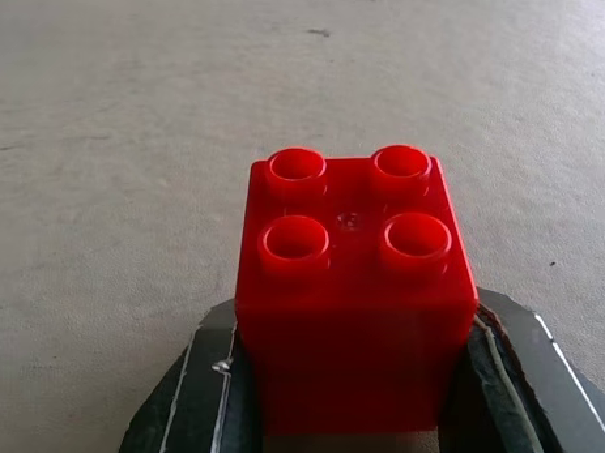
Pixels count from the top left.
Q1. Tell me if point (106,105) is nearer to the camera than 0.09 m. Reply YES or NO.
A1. NO

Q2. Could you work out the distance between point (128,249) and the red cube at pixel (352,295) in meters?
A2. roughly 0.074 m

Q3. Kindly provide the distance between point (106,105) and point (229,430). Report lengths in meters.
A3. That's roughly 0.136 m.

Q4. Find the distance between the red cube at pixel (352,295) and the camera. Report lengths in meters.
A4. 0.067 m or so.

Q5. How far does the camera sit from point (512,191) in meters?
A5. Roughly 0.134 m.

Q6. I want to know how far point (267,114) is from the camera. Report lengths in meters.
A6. The depth is 0.161 m.

